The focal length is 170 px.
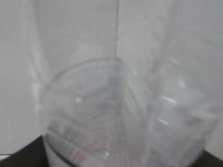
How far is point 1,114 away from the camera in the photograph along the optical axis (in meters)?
0.23

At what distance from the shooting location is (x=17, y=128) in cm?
23.7

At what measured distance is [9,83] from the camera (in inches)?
9.26

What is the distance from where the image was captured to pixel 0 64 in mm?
235

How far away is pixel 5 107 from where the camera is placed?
0.23m

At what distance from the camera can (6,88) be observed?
0.769 ft

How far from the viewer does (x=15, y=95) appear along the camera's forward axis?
23.7cm
